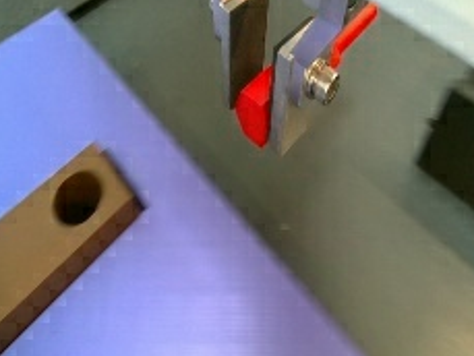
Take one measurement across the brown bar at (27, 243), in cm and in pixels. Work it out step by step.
True span ≈ 3.1 cm
Edge pixels: (2, 218), (68, 284)
Apparent span = √((68 - 2)² + (284 - 218)²) = 93 px
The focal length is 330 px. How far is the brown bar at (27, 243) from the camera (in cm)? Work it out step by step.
Depth = focal length × true span / apparent span = 330 × 3.1 / 93 = 11.0 cm
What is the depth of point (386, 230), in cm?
18.1
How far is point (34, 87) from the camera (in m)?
0.165
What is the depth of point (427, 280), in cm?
16.7
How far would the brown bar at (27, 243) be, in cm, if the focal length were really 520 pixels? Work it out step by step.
Depth = focal length × true span / apparent span = 520 × 3.1 / 93 = 17.3 cm
